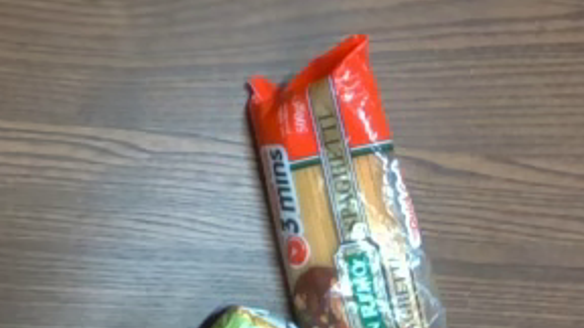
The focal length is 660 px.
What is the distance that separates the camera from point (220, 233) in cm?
40.4

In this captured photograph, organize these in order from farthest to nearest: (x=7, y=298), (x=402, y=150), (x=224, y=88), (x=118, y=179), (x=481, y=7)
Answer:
(x=481, y=7)
(x=402, y=150)
(x=224, y=88)
(x=118, y=179)
(x=7, y=298)

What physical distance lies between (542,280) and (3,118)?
1.195ft

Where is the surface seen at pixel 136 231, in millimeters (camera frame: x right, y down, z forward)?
(-94, 41, 390)

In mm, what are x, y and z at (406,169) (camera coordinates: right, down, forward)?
(74, 3, 450)

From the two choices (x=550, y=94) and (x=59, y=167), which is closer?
(x=59, y=167)

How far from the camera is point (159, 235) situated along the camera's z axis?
393mm

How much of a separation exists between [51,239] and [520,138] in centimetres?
32.3

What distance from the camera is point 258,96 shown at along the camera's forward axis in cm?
40.9

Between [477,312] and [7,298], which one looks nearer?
[7,298]

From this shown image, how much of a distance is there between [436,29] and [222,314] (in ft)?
0.818

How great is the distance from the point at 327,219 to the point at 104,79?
16.2 centimetres

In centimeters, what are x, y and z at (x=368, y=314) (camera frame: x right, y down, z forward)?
(4.0, 8.2, 37.0)

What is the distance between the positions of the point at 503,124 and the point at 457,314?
13.7 centimetres

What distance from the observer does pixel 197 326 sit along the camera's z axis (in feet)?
1.280

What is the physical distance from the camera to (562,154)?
48.8cm

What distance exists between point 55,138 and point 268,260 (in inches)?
5.90

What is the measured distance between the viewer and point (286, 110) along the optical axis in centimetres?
39.5

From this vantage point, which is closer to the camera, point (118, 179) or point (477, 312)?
point (118, 179)

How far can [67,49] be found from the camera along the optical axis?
1.305ft

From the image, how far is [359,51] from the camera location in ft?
1.271

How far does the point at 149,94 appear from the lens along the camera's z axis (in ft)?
1.337

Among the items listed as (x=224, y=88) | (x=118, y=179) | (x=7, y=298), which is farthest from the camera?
(x=224, y=88)
